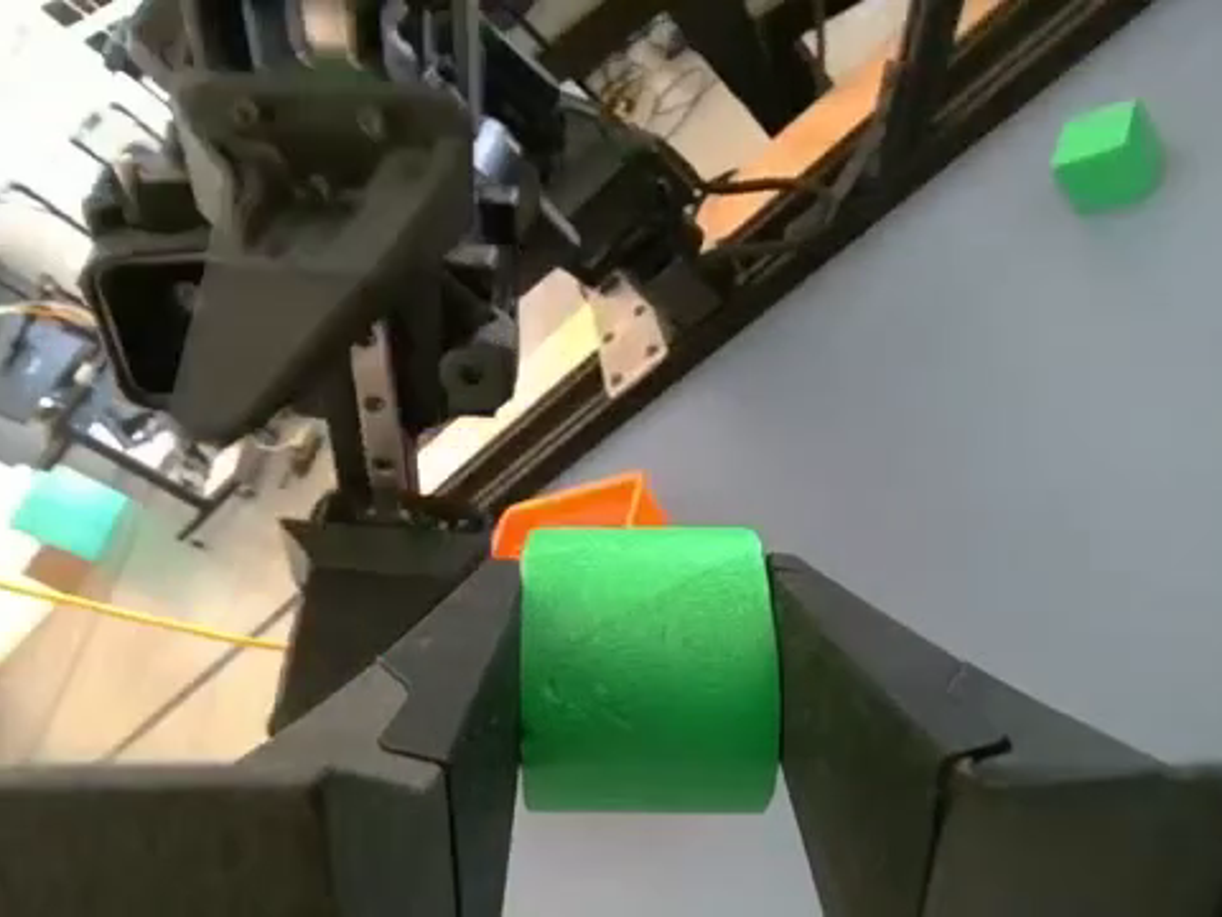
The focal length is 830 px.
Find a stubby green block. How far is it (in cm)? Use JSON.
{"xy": [1106, 156], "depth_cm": 34.8}
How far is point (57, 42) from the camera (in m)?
4.411
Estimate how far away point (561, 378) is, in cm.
62.4
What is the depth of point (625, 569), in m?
0.101
